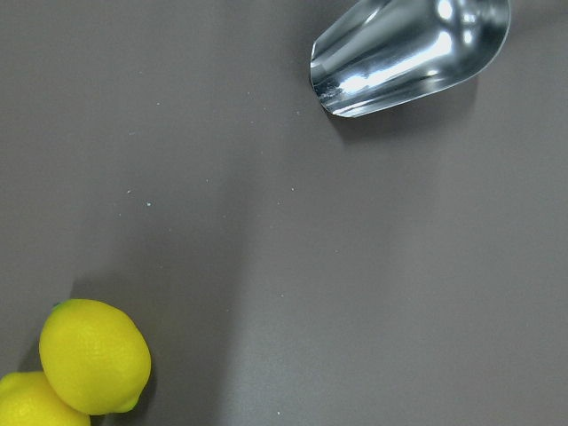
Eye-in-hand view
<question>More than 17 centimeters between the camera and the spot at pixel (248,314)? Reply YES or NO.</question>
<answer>YES</answer>
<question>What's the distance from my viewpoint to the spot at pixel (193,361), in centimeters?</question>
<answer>Roughly 33.1 centimeters.</answer>
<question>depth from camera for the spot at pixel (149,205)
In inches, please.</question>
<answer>Roughly 13.2 inches from the viewpoint.</answer>
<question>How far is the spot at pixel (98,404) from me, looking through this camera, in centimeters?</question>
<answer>I'd estimate 27.8 centimeters.</answer>
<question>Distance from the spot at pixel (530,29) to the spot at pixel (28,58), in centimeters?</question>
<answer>roughly 41.4 centimeters</answer>
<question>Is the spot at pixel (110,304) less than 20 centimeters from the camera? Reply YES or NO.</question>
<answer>NO</answer>
